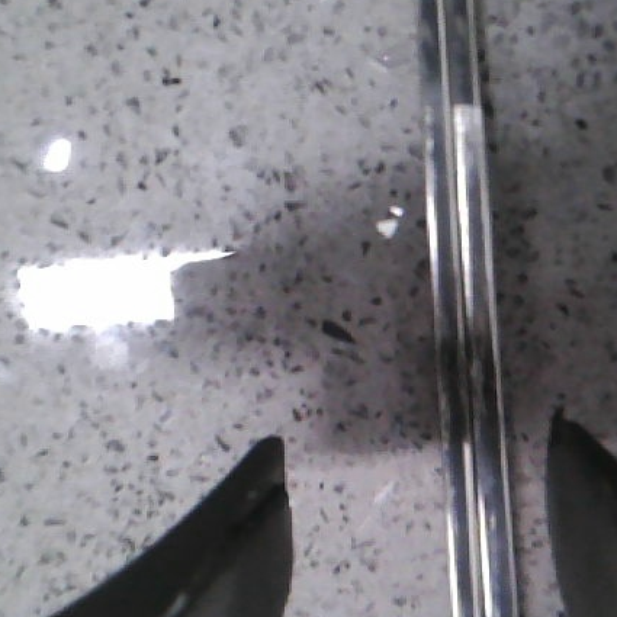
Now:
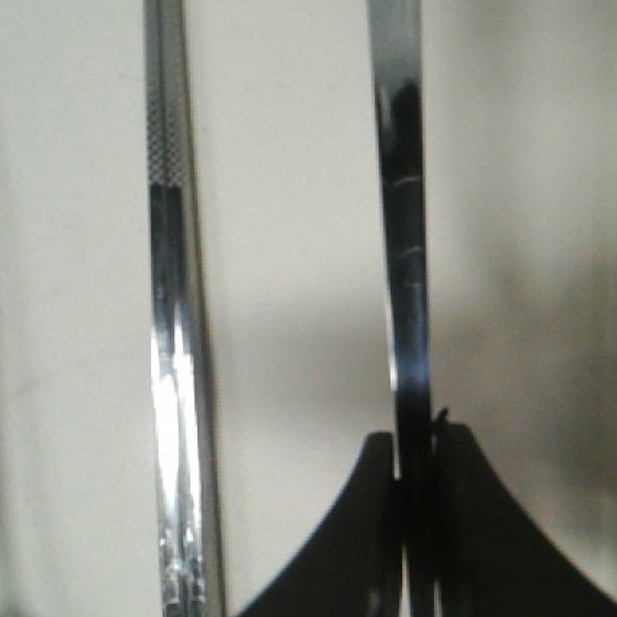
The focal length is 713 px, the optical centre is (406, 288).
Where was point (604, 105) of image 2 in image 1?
out of view
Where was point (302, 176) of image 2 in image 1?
out of view
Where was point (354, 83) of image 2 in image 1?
out of view
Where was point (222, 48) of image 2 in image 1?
out of view
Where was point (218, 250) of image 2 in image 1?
out of view
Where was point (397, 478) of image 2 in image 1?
on the gripper
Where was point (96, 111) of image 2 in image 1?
out of view
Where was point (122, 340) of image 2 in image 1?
out of view
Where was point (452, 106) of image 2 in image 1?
out of view
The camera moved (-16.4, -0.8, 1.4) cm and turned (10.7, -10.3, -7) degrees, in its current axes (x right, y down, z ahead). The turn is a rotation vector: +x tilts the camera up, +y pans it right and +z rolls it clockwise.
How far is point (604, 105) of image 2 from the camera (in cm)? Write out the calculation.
Same point in image 1: out of view, so can't triangulate
Estimated depth ≈ 13.2 cm
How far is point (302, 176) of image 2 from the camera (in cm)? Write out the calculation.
Same point in image 1: out of view, so can't triangulate
Estimated depth ≈ 14.8 cm
